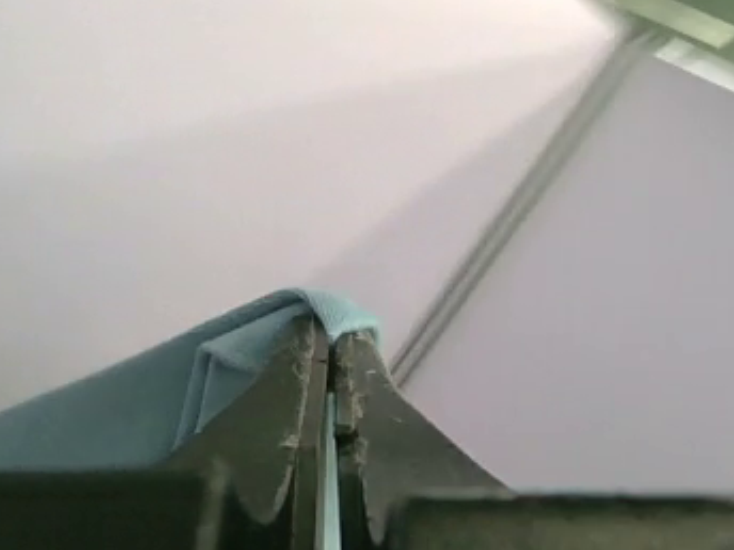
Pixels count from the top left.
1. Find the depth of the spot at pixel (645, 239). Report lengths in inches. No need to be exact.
42 inches, roughly.
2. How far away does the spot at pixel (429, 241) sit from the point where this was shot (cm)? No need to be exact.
About 114 centimeters.
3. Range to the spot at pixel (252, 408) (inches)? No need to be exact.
About 4 inches.
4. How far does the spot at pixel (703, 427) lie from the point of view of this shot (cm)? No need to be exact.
The spot at pixel (703, 427) sits about 96 centimeters away.
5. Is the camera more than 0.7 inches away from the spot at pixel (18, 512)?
Yes.
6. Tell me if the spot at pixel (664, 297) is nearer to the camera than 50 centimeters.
No.
